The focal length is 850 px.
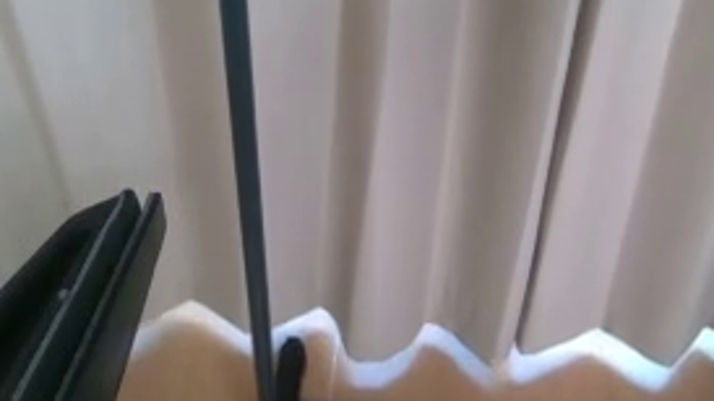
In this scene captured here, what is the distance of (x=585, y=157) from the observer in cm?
104.1

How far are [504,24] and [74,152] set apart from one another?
0.572m

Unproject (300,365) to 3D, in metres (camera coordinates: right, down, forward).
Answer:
(-0.082, 0.249, 1.289)

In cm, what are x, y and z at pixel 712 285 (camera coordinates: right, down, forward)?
(52.2, 12.3, 122.1)

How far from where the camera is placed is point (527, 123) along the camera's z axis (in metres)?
1.004

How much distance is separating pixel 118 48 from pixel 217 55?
0.416ft

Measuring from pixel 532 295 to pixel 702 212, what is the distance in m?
0.257

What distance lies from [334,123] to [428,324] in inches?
16.30

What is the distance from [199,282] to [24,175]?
0.958ft

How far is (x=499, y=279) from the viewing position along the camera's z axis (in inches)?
46.30

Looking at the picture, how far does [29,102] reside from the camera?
1122 millimetres

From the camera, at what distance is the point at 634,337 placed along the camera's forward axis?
1.286 metres

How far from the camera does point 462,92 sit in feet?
3.445

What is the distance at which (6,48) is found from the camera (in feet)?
3.518

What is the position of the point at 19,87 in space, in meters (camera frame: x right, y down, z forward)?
(-0.422, -0.142, 1.112)

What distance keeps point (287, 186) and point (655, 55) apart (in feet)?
1.599

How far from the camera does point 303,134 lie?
1.086 meters

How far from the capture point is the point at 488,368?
129.8cm
